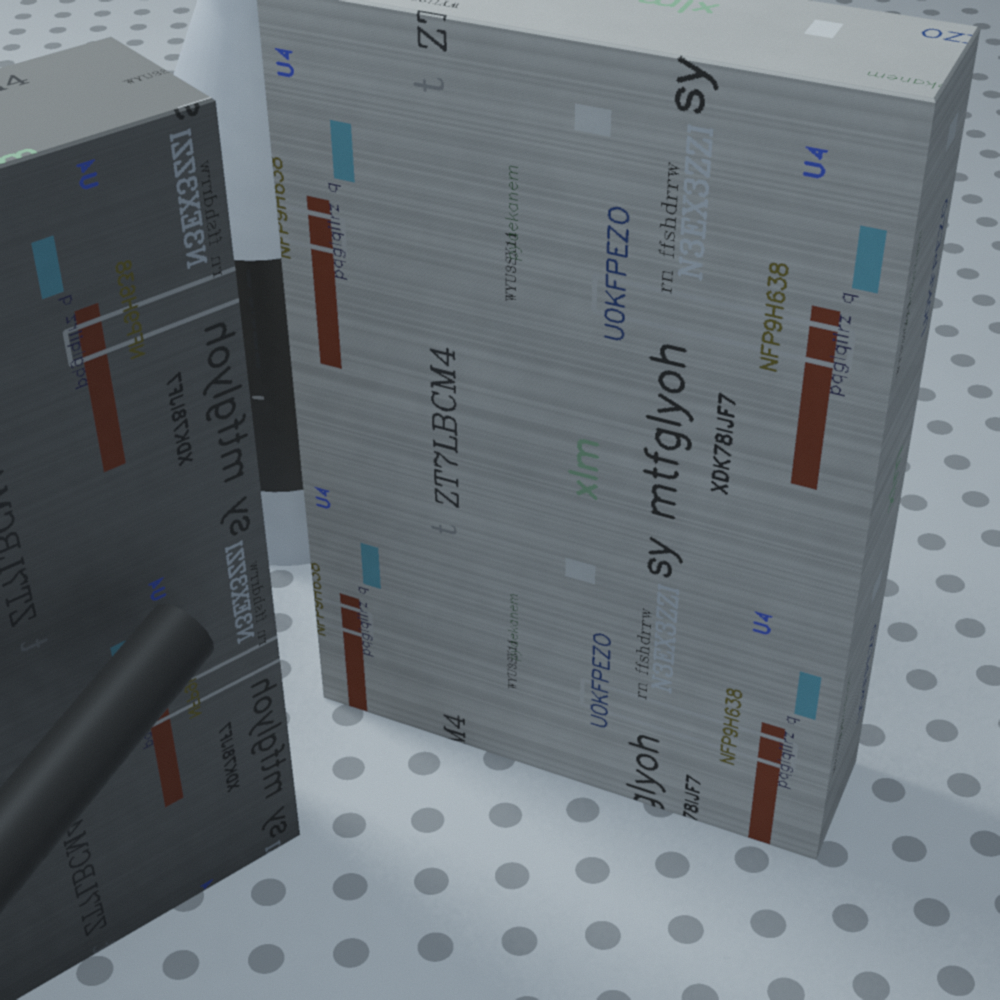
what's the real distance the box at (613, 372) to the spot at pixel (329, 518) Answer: 14.0 centimetres
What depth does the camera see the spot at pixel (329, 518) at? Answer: 61.3 centimetres
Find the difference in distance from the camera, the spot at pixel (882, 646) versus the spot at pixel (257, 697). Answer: 12.9 centimetres
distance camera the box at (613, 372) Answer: 52.2 centimetres
